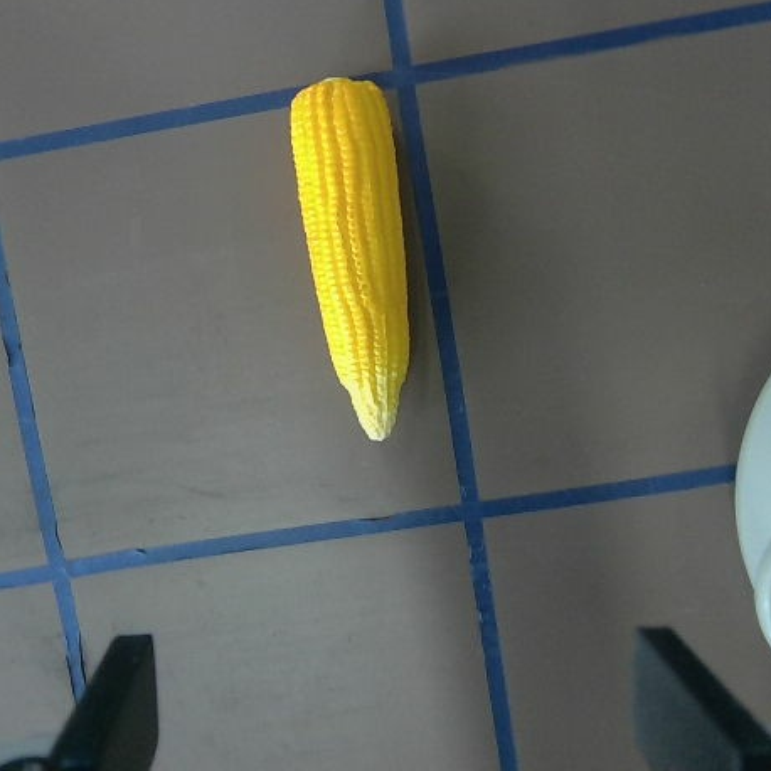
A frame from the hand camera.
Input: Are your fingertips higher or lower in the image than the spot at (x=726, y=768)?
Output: Higher
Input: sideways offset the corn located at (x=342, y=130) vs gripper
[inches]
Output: Left by 0.2 inches
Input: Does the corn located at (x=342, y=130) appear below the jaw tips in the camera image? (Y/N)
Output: N
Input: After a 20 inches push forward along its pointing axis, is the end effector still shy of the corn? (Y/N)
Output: N
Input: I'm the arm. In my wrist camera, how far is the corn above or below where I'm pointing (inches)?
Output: Up by 5.9 inches
